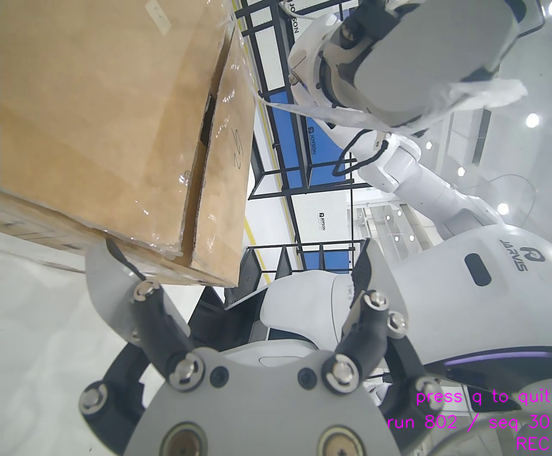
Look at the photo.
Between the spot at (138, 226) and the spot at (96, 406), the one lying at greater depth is the spot at (138, 226).
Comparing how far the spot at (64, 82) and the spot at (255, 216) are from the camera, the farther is the spot at (255, 216).
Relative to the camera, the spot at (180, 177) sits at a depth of 14.5 cm.
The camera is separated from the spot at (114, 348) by 25.6 cm.
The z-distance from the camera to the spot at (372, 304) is 7.8 cm.
